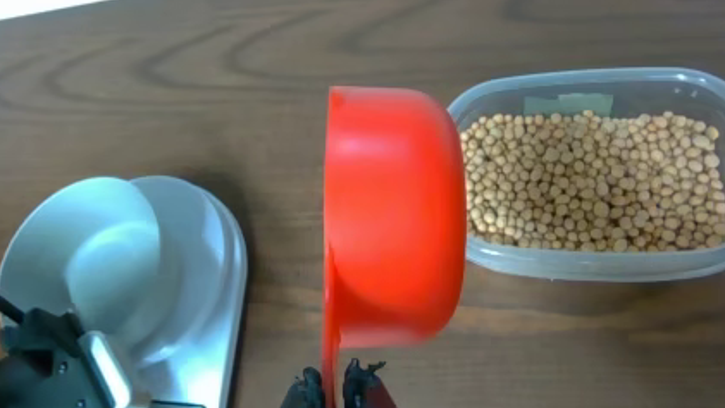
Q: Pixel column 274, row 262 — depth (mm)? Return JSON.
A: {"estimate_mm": 395}
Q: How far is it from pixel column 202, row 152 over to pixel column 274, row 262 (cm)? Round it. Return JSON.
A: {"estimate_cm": 13}
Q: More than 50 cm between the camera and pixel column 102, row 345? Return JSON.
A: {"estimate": false}
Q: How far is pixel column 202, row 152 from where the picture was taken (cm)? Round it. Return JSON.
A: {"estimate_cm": 46}
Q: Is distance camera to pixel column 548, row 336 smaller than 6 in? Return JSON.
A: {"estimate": false}
